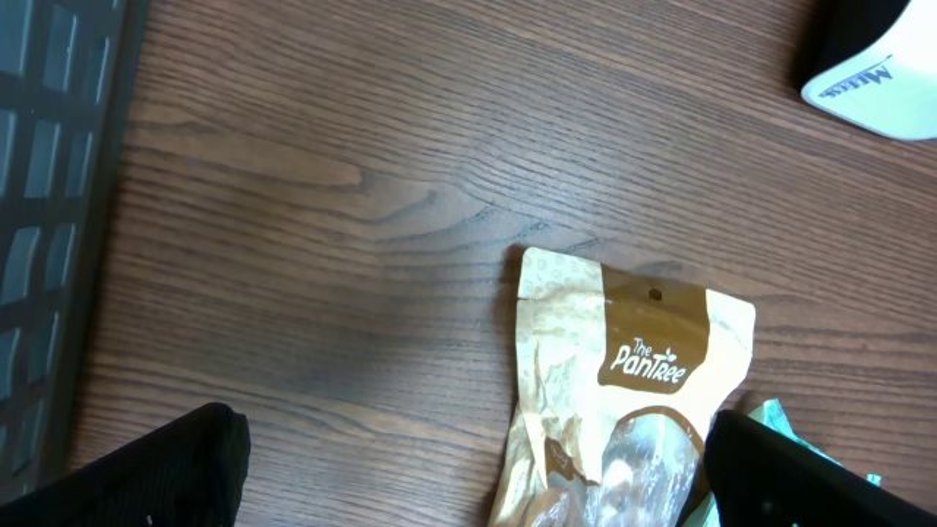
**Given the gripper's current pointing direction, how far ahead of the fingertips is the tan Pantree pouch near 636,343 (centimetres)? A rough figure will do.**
12

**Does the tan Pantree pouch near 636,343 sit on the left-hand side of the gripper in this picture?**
no

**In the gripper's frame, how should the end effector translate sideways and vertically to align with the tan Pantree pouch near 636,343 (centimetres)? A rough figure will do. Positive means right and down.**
[8, 7]

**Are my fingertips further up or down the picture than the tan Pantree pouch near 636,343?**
down

